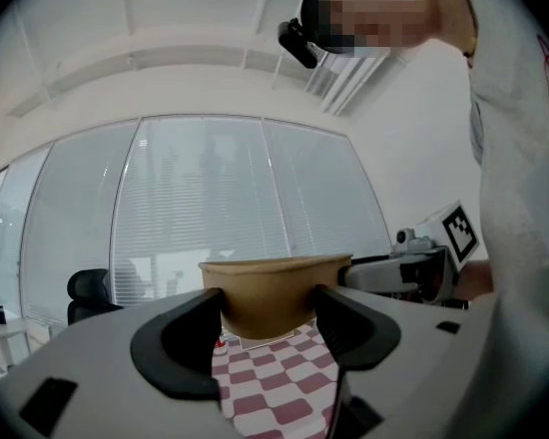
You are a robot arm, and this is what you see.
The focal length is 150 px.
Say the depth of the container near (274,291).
The container near (274,291) sits about 7.9 cm away.
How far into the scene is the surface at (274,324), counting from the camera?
Roughly 7.9 cm.
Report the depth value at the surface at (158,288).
I'd say 62.6 cm.
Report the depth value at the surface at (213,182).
It's 90.3 cm away.
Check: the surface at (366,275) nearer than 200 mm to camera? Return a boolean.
True
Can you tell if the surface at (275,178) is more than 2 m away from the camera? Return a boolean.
False
